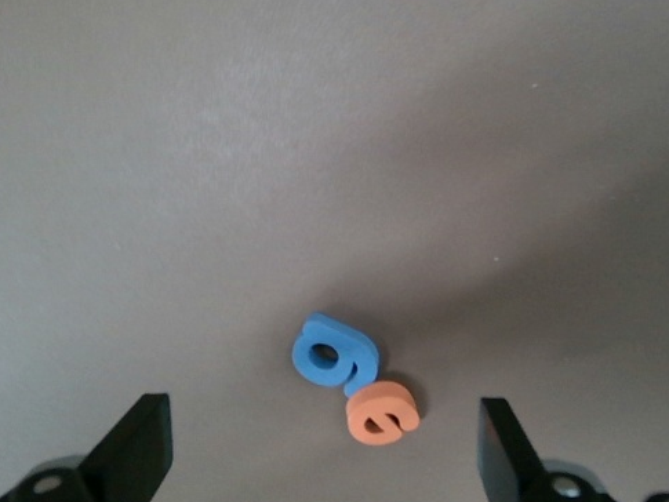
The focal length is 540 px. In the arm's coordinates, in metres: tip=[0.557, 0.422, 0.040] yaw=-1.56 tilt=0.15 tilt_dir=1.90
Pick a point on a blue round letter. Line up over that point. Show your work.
Blue round letter: pixel (335, 353)
Spot straight below the gripper: (348, 361)
Offset right in the picture ≈ -0.006 m
Offset up in the picture ≈ -0.001 m
Picture right, in the arm's axes = (cos(yaw), sin(yaw)) = (cos(-1.56), sin(-1.56)) = (0.011, -1.000)
Picture up, in the arm's axes = (-sin(yaw), cos(yaw)) = (1.000, 0.011)
Move = offset right × picture right + offset up × picture up = -0.006 × (0.011, -1.000) + (-0.001) × (1.000, 0.011) = (-0.001, 0.006) m
Target = tip + move = (0.557, 0.422) + (-0.001, 0.006) = (0.556, 0.428) m
Distance to move = √((-0.001)² + 0.006²) = 0.006 m
Lined up before moving (within 0.02 m)? 0.006 < 0.02, so yes
